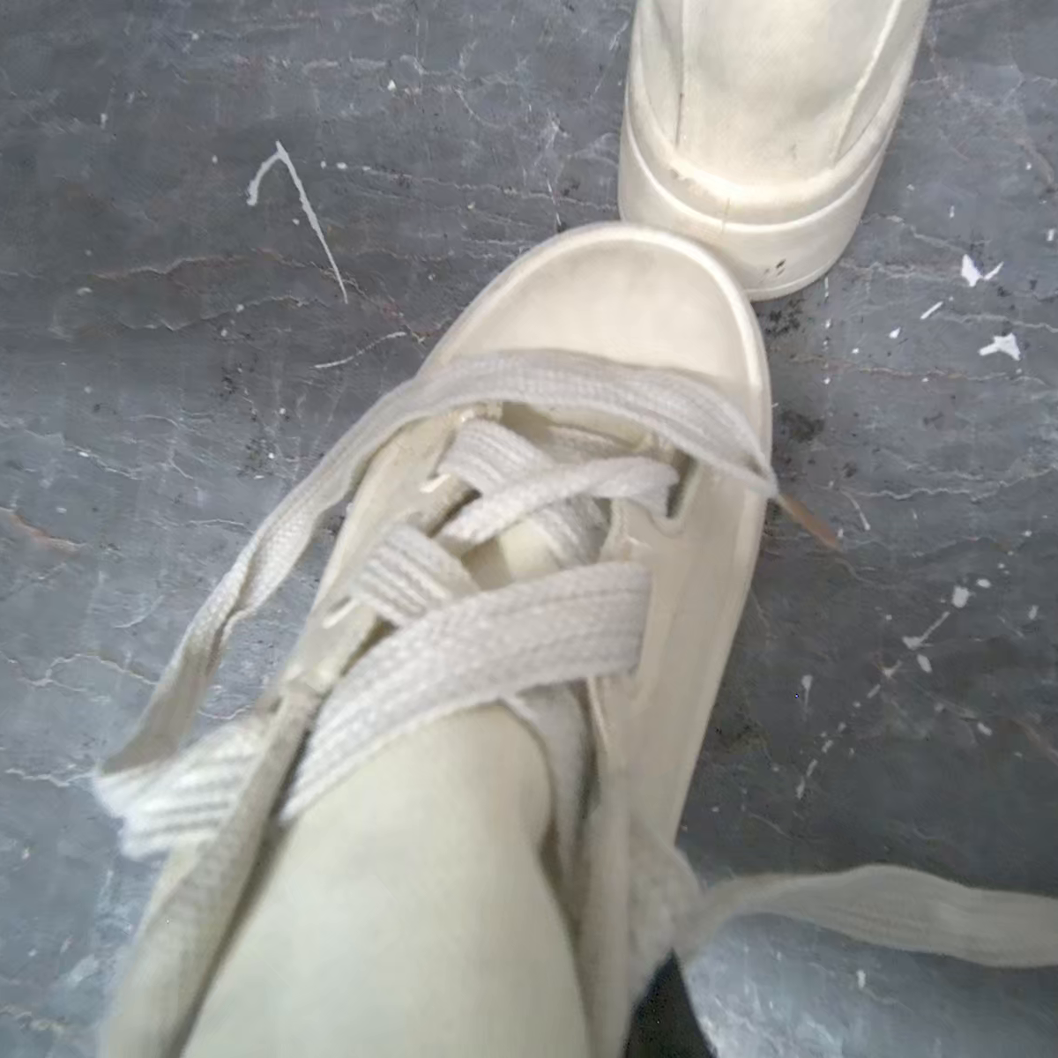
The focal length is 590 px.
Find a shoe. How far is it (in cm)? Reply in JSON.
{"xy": [763, 85], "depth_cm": 12.6}
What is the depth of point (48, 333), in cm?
21.1
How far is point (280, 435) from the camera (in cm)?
19.5
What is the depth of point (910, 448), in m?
0.175
